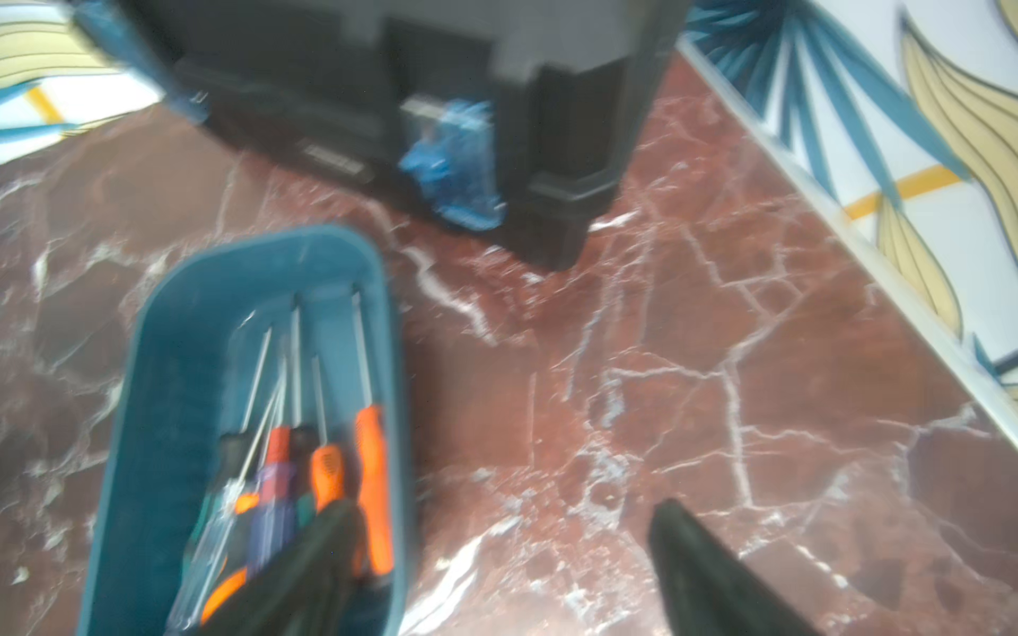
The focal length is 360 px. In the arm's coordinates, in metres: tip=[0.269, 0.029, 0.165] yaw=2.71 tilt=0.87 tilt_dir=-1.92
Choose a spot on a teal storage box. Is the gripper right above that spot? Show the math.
Teal storage box: at (207, 316)
Going straight down, the gripper lands at: (526, 494)
Offset right in the image ≈ -0.234 m
Offset up in the image ≈ 0.110 m
Image right, in the arm's axes = (cos(yaw), sin(yaw)) = (cos(2.71), sin(2.71)) = (-0.908, 0.418)
Image up, in the arm's axes = (-sin(yaw), cos(yaw)) = (-0.418, -0.908)
Move = offset right × image right + offset up × image up = -0.234 × (-0.908, 0.418) + 0.110 × (-0.418, -0.908) = (0.166, -0.198) m
Target = tip + move = (0.269, 0.029) + (0.166, -0.198) = (0.435, -0.169) m
Length of the move = √(0.166² + (-0.198)²) = 0.258 m
Lined up (within 0.02 m)? 0.258 ≥ 0.02, so no
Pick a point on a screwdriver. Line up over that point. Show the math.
Screwdriver: at (373, 497)
Going straight down, the gripper lands at: (526, 494)
Offset right in the image ≈ -0.093 m
Offset up in the image ≈ -0.002 m
Image right, in the arm's axes = (cos(yaw), sin(yaw)) = (cos(2.71), sin(2.71)) = (-0.908, 0.418)
Image up, in the arm's axes = (-sin(yaw), cos(yaw)) = (-0.418, -0.908)
Move = offset right × image right + offset up × image up = -0.093 × (-0.908, 0.418) + (-0.002) × (-0.418, -0.908) = (0.085, -0.037) m
Target = tip + move = (0.269, 0.029) + (0.085, -0.037) = (0.354, -0.008) m
Length of the move = √(0.085² + (-0.037)²) = 0.093 m
Lined up to begin with (within 0.02 m)? 0.093 ≥ 0.02, so no
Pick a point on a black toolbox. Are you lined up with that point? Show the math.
Black toolbox: at (305, 76)
Going straight down, the gripper lands at: (526, 494)
Offset right in the image ≈ -0.112 m
Offset up in the image ≈ 0.200 m
Image right, in the arm's axes = (cos(yaw), sin(yaw)) = (cos(2.71), sin(2.71)) = (-0.908, 0.418)
Image up, in the arm's axes = (-sin(yaw), cos(yaw)) = (-0.418, -0.908)
Move = offset right × image right + offset up × image up = -0.112 × (-0.908, 0.418) + 0.200 × (-0.418, -0.908) = (0.018, -0.228) m
Target = tip + move = (0.269, 0.029) + (0.018, -0.228) = (0.287, -0.199) m
Length of the move = √(0.018² + (-0.228)²) = 0.229 m
Lined up (within 0.02 m)? 0.229 ≥ 0.02, so no
